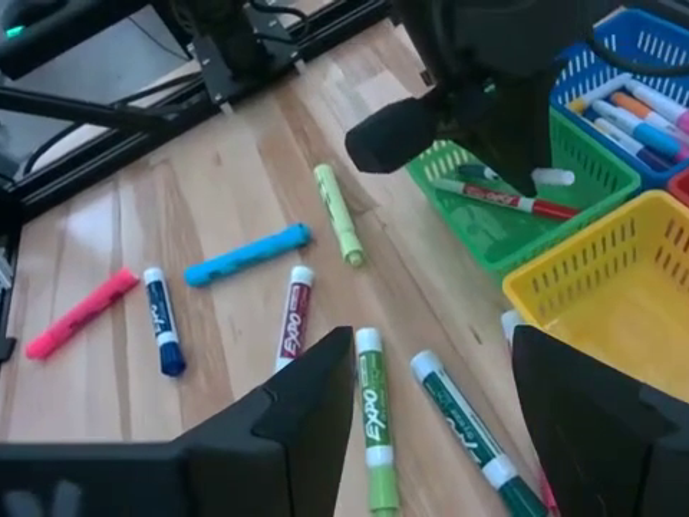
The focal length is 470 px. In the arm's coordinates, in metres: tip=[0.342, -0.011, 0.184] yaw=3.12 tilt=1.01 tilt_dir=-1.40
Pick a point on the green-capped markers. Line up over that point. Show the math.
Green-capped markers: at (375, 417)
Going straight down, the gripper lands at: (504, 485)
Offset right in the image ≈ -0.075 m
Offset up in the image ≈ 0.043 m
Image right, in the arm's axes = (cos(yaw), sin(yaw)) = (cos(3.12), sin(3.12)) = (-1.000, 0.022)
Image up, in the arm's axes = (-sin(yaw), cos(yaw)) = (-0.022, -1.000)
Move = offset right * image right + offset up * image up = -0.075 * (-1.000, 0.022) + 0.043 * (-0.022, -1.000) = (0.074, -0.045) m
Target = tip + move = (0.342, -0.011) + (0.074, -0.045) = (0.416, -0.056) m
Length of the move = sqrt(0.074^2 + (-0.045)^2) = 0.087 m
Lined up before moving (within 0.02 m)? 0.087 >= 0.02, so no
